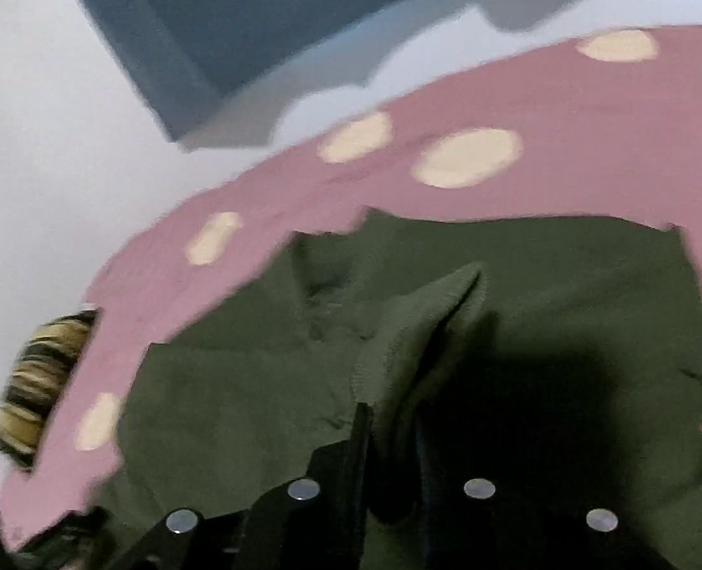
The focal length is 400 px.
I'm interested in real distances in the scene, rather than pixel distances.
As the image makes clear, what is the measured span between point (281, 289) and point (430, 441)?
0.30 meters

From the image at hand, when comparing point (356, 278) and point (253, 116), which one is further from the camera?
point (253, 116)

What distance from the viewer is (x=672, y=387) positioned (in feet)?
0.43

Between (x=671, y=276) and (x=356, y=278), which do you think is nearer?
(x=671, y=276)

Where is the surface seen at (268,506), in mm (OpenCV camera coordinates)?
(-18, 44, 70)

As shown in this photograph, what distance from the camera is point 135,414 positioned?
1.293 ft

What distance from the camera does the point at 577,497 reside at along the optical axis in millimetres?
131

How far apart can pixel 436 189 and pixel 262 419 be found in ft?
0.86

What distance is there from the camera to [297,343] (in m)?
0.33

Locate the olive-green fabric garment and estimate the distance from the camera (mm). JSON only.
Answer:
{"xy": [555, 311], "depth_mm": 198}

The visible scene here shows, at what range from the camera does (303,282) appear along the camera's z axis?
1.217ft

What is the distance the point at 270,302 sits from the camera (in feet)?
1.23

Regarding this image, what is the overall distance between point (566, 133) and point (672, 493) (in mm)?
323

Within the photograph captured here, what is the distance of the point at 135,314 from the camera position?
2.020 feet

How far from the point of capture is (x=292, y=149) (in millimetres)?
662

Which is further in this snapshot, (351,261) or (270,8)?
(270,8)

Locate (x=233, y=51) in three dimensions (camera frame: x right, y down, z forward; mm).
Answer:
(-222, -422, 609)

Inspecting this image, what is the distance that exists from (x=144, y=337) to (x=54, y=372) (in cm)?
35.8
